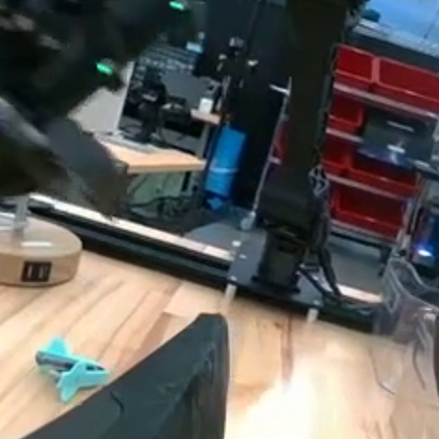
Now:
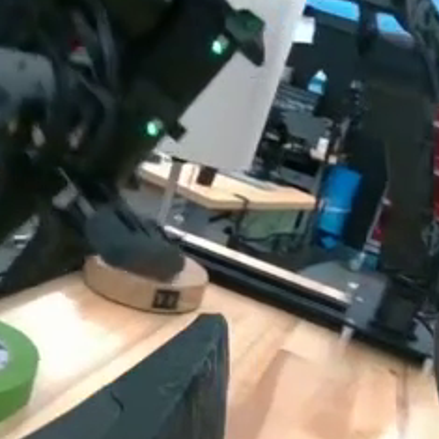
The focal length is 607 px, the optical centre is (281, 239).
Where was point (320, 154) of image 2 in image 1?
[203, 114]
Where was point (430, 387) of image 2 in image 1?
[314, 336]
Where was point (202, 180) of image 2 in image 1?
hidden
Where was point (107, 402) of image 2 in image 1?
on the gripper
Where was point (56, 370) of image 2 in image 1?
out of view
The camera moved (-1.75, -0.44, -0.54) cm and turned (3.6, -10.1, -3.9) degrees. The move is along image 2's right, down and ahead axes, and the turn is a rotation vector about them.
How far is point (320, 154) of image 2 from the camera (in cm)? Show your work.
Same point in image 1: (203, 114)
Lens distortion: small
Without the rotation = (203, 114) rotated by (-3.6, 10.1, 3.9) degrees = (318, 153)
Shift in x = 318 - 320 = -2 px, too small to triangulate
Depth ≈ 368.4 cm
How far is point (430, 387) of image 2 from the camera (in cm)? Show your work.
Same point in image 1: (314, 336)
Lens distortion: small
Without the rotation = (314, 336) rotated by (-3.6, 10.1, 3.9) degrees = (416, 384)
Shift in x = 416 - 430 = -14 px
Pixels from centre = 416 - 281 = 135 px
Depth = (focal length × move right - pixels from centre × move ahead) / shift = (607 × (-1.75) - 135 × (-0.54)) / (-14) = (-1062.25 - (-72.9)) / (-14) = -989.35 / (-14) = 70.7 cm
